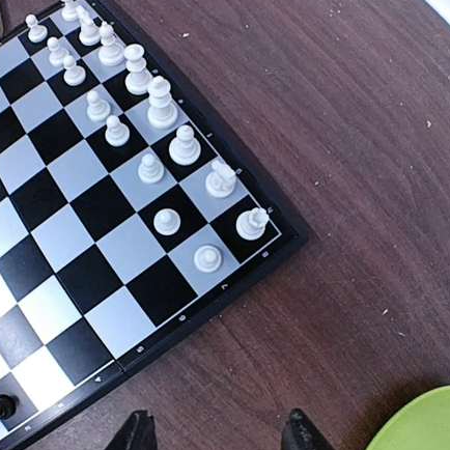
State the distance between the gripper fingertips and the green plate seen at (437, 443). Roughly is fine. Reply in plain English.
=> It measures 10 in.
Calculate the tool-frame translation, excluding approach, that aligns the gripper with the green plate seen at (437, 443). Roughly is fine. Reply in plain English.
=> Move the gripper 7 in to the right and 6 in down.
